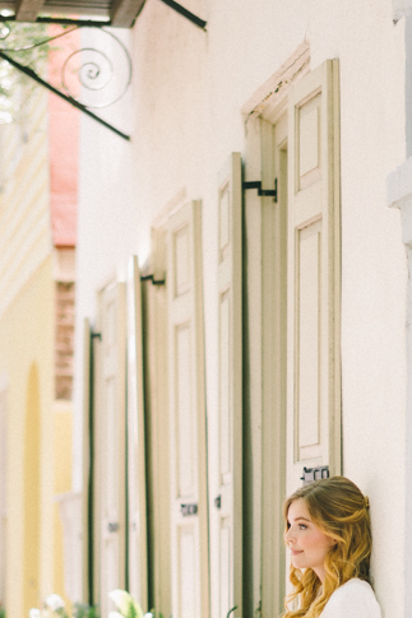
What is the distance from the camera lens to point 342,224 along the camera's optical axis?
5.59 m

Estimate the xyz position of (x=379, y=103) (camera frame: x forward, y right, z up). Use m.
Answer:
(5.18, 0.55, 0.65)

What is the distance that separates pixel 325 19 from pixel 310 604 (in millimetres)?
2099

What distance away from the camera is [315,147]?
5999mm

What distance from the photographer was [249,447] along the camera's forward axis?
6.90 meters

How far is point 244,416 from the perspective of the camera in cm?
695

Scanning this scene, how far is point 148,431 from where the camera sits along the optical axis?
30.1 feet

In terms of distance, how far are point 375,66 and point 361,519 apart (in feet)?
4.76

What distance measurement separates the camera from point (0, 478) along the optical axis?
55.5 feet

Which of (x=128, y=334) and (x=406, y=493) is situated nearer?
(x=406, y=493)

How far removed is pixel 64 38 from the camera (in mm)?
13008

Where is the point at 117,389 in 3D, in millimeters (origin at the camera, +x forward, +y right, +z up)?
(10171, -557, -509)

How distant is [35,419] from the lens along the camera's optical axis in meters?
15.8

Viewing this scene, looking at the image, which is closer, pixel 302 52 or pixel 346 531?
pixel 346 531

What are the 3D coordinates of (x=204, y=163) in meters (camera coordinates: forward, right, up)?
(7.94, 0.00, 0.70)

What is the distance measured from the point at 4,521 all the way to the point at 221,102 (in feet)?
32.7

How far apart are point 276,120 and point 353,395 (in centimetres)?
204

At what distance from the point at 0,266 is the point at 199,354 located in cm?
935

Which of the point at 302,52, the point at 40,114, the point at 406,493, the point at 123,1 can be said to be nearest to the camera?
the point at 406,493

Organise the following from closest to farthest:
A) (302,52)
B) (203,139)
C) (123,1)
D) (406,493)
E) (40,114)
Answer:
(406,493) < (302,52) < (203,139) < (123,1) < (40,114)

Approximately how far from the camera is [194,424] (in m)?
7.83

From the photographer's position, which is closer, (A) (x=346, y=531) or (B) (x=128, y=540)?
(A) (x=346, y=531)

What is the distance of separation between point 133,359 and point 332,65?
407cm
